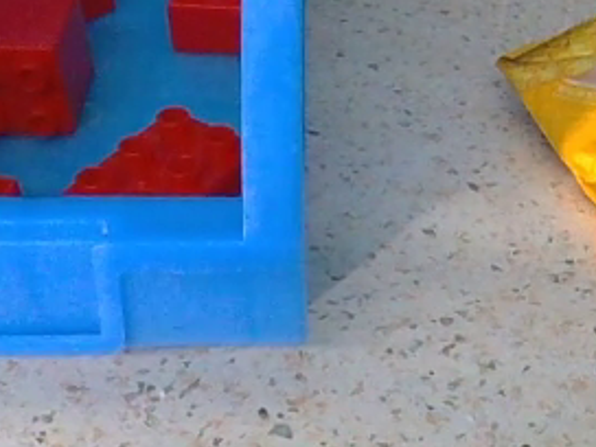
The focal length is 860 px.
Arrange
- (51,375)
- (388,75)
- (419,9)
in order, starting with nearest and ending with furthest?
(51,375) → (388,75) → (419,9)

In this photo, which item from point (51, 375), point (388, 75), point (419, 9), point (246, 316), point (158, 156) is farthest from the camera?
point (419, 9)

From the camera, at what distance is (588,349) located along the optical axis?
22.1 centimetres

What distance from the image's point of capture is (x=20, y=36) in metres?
0.269

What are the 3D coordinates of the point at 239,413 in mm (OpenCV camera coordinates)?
(-14, 46, 210)

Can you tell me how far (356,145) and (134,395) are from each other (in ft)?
0.378

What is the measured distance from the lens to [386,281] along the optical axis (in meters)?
0.241

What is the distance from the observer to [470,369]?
0.218m

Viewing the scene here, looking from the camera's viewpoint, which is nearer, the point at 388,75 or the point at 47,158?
the point at 47,158

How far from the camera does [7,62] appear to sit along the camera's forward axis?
268 mm

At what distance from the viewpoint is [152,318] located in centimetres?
18.9

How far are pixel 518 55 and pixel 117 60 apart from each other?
0.140 meters

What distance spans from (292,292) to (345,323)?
0.170 ft

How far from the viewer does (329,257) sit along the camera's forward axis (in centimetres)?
24.9

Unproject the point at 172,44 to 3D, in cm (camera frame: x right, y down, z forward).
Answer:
(-4.4, -6.3, 31.8)

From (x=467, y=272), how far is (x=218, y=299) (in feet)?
0.289

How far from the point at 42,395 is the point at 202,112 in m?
0.115

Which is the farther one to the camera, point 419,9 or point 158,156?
point 419,9

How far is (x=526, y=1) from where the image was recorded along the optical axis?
0.360 m

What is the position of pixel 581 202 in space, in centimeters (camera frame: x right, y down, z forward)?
(9.0, -0.7, 26.4)

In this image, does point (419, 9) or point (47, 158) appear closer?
point (47, 158)

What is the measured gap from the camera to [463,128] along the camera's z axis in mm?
293

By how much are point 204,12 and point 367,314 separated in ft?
0.437
